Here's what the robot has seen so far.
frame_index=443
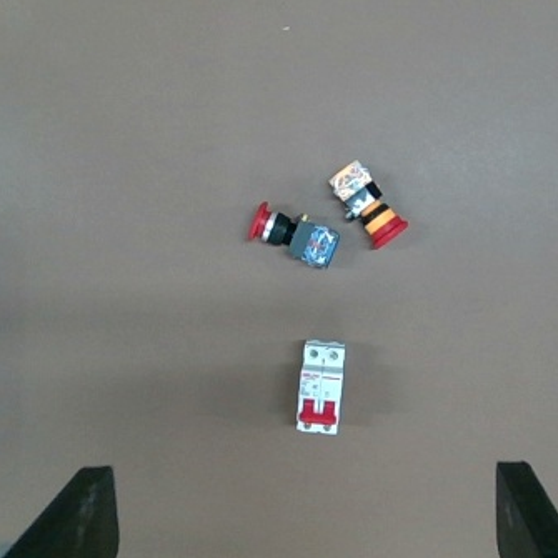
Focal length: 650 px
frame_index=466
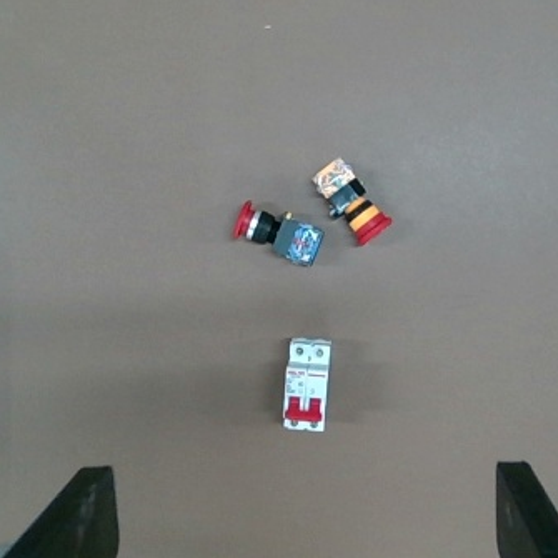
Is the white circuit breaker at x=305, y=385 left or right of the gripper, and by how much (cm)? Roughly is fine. left: 2 cm
